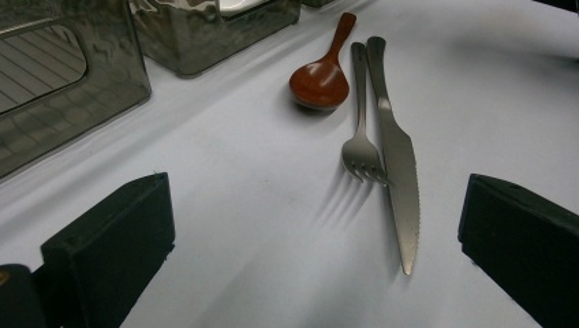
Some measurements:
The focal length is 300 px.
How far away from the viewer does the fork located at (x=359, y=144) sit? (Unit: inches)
7.4 inches
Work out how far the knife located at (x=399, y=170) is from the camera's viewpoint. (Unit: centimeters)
17.2 centimeters
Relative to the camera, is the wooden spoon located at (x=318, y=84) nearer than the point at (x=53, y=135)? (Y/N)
N
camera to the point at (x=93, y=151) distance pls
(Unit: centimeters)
16.1 centimeters
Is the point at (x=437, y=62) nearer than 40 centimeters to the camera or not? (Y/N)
Y
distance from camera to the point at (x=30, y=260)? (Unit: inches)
4.7 inches
